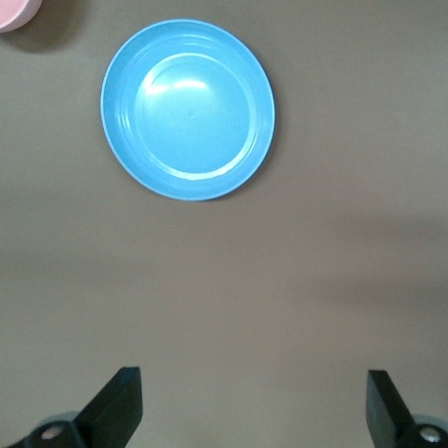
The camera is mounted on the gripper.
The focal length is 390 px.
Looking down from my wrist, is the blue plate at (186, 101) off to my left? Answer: Yes.
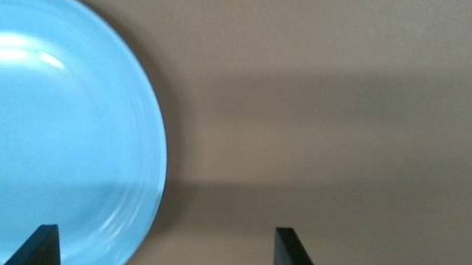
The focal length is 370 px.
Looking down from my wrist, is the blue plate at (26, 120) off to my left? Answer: Yes.
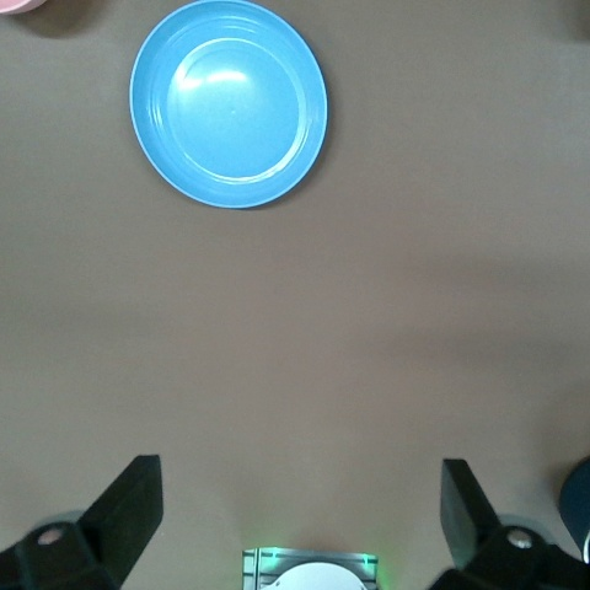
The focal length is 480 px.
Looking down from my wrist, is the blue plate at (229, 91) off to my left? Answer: Yes.
